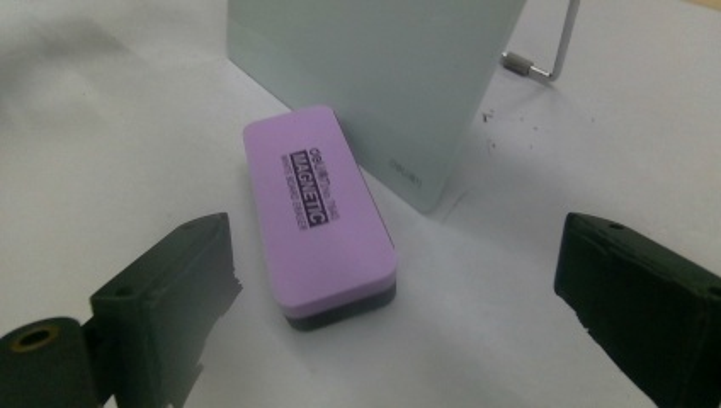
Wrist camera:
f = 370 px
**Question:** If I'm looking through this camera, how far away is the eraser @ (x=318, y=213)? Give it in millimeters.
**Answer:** 160

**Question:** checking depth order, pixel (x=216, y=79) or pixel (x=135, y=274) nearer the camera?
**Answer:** pixel (x=135, y=274)

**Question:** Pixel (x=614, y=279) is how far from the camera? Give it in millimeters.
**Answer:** 75

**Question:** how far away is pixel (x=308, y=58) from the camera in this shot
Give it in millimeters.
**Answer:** 219

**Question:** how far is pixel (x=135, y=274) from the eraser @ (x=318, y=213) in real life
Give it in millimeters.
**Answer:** 98

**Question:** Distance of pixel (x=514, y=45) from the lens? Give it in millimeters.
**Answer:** 289

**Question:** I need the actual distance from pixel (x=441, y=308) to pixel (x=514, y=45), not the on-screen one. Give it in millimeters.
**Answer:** 231

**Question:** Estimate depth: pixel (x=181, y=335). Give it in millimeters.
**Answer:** 67

